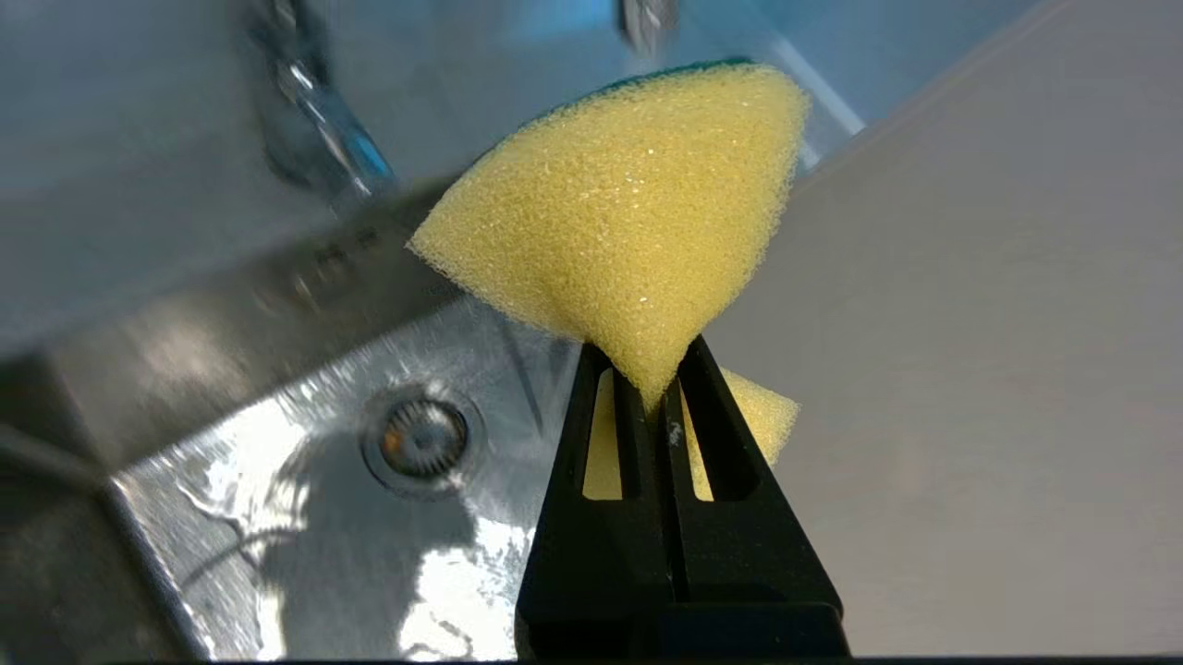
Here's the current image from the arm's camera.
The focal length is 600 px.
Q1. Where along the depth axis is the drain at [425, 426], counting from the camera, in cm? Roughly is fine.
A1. Roughly 54 cm

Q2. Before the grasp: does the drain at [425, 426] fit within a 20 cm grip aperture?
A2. Yep

